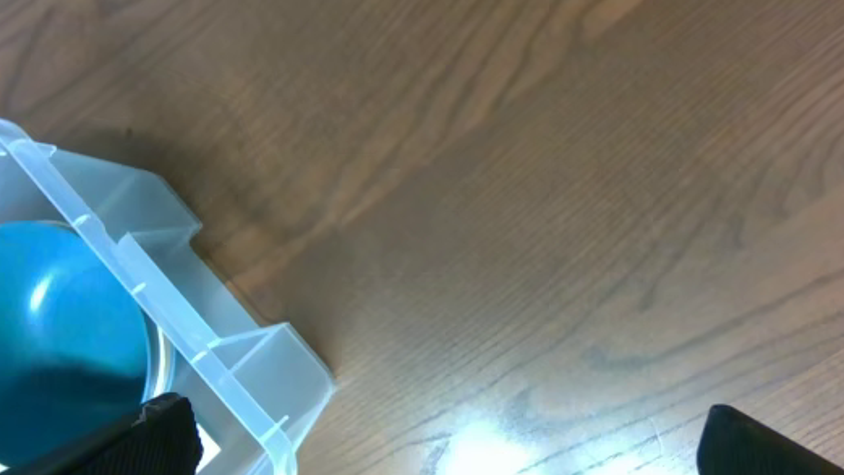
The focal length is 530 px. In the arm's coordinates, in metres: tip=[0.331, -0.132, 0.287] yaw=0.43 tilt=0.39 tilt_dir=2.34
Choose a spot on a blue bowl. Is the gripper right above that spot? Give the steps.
Blue bowl: pixel (36, 325)
Spot straight below the gripper: (497, 275)
Gap right in the image ≈ -0.354 m
Gap up in the image ≈ -0.043 m
Image right, in the arm's axes = (cos(yaw), sin(yaw)) = (cos(0.43), sin(0.43)) = (0.909, 0.417)
Image up, in the arm's axes = (-sin(yaw), cos(yaw)) = (-0.417, 0.909)
Move = gap right × image right + gap up × image up = -0.354 × (0.909, 0.417) + (-0.043) × (-0.417, 0.909) = (-0.304, -0.187) m
Target = tip + move = (0.331, -0.132) + (-0.304, -0.187) = (0.027, -0.319) m
Distance to move = √((-0.304)² + (-0.187)²) = 0.357 m
Lined up (within 0.02 m)? 0.357 ≥ 0.02, so no
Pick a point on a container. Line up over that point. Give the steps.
Container: pixel (248, 373)
Spot straight below the gripper: (497, 275)
Gap right in the image ≈ -0.144 m
Gap up in the image ≈ -0.053 m
Image right, in the arm's axes = (cos(yaw), sin(yaw)) = (cos(0.43), sin(0.43)) = (0.909, 0.417)
Image up, in the arm's axes = (-sin(yaw), cos(yaw)) = (-0.417, 0.909)
Move = gap right × image right + gap up × image up = -0.144 × (0.909, 0.417) + (-0.053) × (-0.417, 0.909) = (-0.109, -0.108) m
Target = tip + move = (0.331, -0.132) + (-0.109, -0.108) = (0.222, -0.240) m
Distance to move = √((-0.109)² + (-0.108)²) = 0.153 m
Lined up before the move (within 0.02 m)? 0.153 ≥ 0.02, so no
